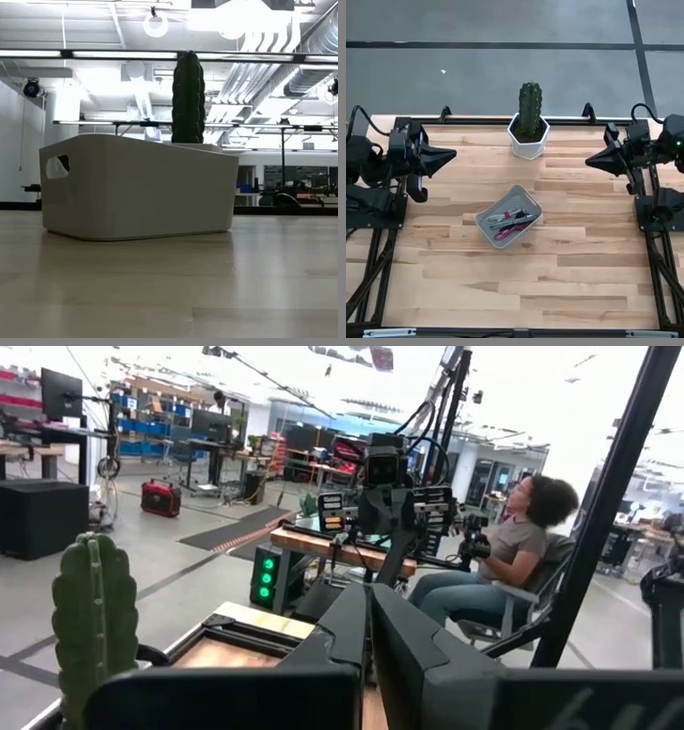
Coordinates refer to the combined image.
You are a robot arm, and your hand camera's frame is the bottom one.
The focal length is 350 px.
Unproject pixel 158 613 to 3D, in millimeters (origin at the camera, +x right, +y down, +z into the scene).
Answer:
(-1248, 485, 2299)

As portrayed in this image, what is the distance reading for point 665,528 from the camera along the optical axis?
4926mm

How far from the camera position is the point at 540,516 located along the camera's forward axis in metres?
1.692

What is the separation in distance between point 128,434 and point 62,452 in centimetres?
226.5

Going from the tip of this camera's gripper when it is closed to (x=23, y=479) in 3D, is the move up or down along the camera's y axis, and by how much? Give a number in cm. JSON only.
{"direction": "up", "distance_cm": 51.5}

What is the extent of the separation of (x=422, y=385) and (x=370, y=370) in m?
0.797

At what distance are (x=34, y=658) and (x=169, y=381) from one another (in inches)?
191.79

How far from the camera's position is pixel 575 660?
2.882 meters

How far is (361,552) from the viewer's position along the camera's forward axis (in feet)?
5.721

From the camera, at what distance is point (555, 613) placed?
2.169 feet

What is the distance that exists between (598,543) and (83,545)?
757mm

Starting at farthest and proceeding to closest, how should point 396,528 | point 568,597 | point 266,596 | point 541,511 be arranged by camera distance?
point 266,596
point 541,511
point 568,597
point 396,528

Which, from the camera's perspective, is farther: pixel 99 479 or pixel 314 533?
pixel 99 479

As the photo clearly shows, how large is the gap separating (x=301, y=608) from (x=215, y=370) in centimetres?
472.3

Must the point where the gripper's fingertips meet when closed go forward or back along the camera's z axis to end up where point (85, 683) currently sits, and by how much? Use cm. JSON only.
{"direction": "forward", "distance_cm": 22.1}

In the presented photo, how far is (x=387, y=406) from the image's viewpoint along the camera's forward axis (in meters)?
5.207

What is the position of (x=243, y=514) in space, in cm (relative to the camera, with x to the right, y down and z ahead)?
(-146.3, -38.8, 500.3)

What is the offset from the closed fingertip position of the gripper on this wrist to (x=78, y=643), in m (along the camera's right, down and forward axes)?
(-0.258, 0.077, 0.210)

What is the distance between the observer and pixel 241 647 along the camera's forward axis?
78.8 centimetres

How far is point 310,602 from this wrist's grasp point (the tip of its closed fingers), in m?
2.225

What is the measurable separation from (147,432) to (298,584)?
4.313m

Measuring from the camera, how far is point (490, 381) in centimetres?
479.4

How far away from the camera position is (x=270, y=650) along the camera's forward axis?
0.787 m

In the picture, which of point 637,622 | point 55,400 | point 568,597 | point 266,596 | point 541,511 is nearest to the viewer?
point 568,597

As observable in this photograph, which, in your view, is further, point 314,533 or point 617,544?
point 617,544

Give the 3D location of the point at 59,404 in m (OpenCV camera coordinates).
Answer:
(-2.756, -1.324, 3.309)

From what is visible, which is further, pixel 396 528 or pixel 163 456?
pixel 163 456
